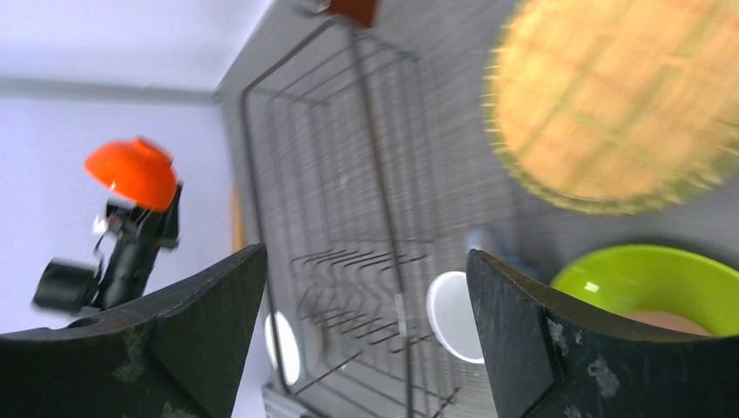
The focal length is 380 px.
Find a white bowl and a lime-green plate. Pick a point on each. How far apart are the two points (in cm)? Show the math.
White bowl: pixel (447, 296), depth ~ 29.5 cm
Lime-green plate: pixel (629, 278), depth ~ 26.0 cm
Difference across the image ~ 12.2 cm
Depth difference = 29.5 - 26.0 = 3.5 cm
Distance = sqrt(difference across the image**2 + depth difference**2) = sqrt(12.2**2 + 3.5**2) = 12.7 cm
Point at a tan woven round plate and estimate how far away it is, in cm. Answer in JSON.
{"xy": [612, 93], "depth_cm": 25.6}
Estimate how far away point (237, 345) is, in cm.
11.8
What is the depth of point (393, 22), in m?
0.420
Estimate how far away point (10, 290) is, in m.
0.669
